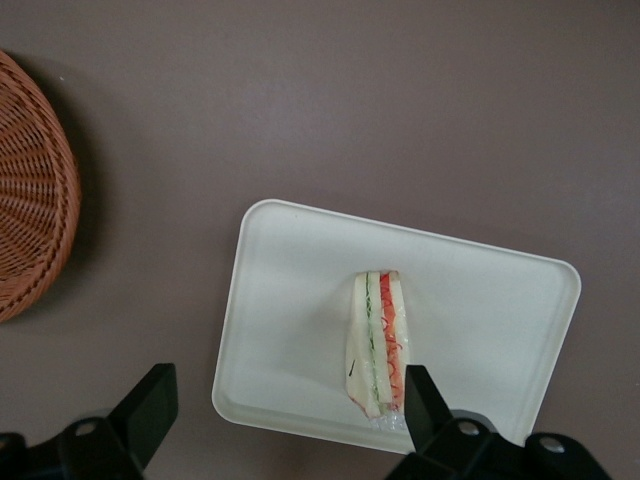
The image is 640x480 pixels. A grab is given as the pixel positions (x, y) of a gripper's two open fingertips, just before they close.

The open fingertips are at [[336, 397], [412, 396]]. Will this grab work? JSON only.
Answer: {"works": true}

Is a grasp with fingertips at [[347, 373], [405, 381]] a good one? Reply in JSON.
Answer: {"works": true}

